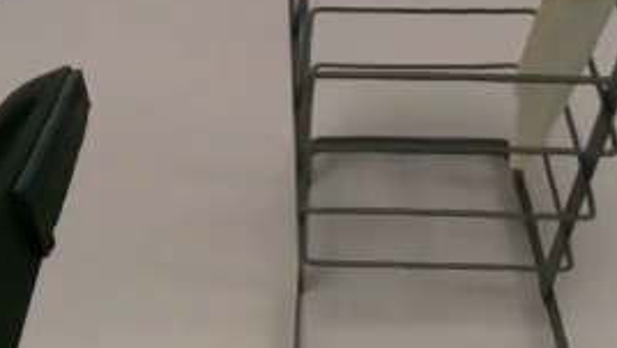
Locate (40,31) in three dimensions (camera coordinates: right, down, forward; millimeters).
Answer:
(-184, -98, 513)

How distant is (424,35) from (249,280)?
231mm

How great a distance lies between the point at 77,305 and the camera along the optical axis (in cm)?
35.0

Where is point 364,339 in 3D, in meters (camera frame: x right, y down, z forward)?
(0.025, 0.072, 0.331)

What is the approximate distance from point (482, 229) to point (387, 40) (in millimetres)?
176

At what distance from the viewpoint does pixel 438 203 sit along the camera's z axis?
38.8 centimetres

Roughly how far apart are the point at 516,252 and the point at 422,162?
74mm

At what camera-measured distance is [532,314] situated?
0.339 m

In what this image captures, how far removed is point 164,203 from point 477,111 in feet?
0.626

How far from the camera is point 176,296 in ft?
1.160

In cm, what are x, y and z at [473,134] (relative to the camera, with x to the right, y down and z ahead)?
(9.5, -2.3, 43.3)

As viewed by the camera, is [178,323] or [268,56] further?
[268,56]

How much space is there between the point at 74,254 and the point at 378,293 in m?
0.149

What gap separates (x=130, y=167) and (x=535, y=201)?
0.218 m

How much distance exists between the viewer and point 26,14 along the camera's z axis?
0.528 metres

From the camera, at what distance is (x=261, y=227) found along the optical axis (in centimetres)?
38.4

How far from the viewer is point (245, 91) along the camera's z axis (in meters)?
0.464

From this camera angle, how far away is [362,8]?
0.521 metres

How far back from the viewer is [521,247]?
1.200ft
